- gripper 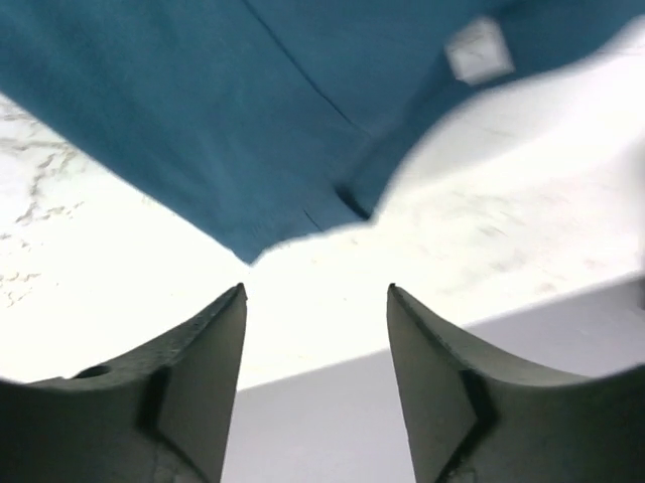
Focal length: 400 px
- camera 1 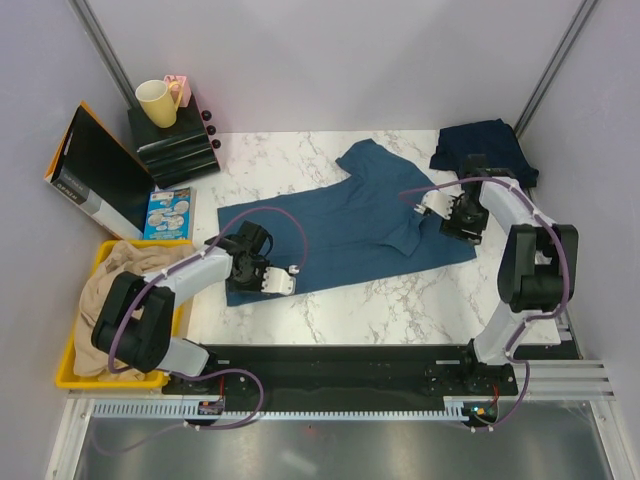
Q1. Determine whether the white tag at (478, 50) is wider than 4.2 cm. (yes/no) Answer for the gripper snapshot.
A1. No.

